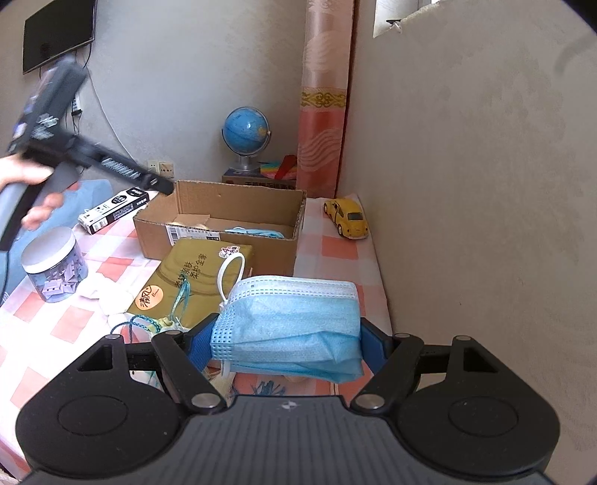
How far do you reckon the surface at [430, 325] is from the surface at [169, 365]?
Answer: ~222 millimeters
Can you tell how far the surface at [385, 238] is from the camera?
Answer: ~381 millimeters
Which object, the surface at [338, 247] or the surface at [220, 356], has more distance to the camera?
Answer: the surface at [338, 247]
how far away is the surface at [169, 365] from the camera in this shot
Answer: ~70 millimeters
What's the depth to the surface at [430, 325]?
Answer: ~221 millimeters
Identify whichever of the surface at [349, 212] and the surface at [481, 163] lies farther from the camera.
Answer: the surface at [349, 212]
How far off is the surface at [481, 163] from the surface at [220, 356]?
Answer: ~206 millimeters
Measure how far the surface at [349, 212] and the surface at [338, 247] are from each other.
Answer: ~63 millimeters
